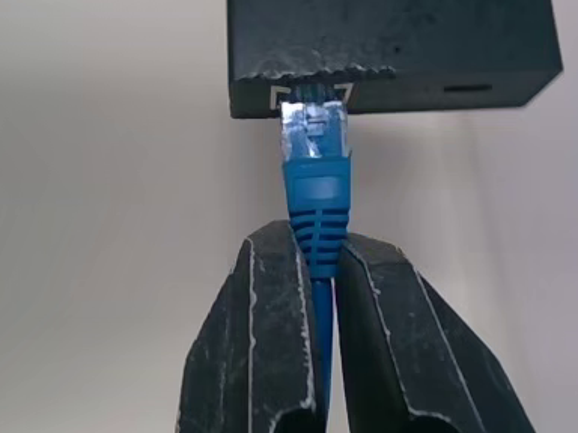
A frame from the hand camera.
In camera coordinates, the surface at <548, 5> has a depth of 10.0 centimetres.
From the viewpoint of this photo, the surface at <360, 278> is 8.2 centimetres away.
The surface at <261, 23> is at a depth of 9.7 centimetres.
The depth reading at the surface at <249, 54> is 9.6 centimetres.
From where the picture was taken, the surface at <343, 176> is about 9.9 centimetres away.
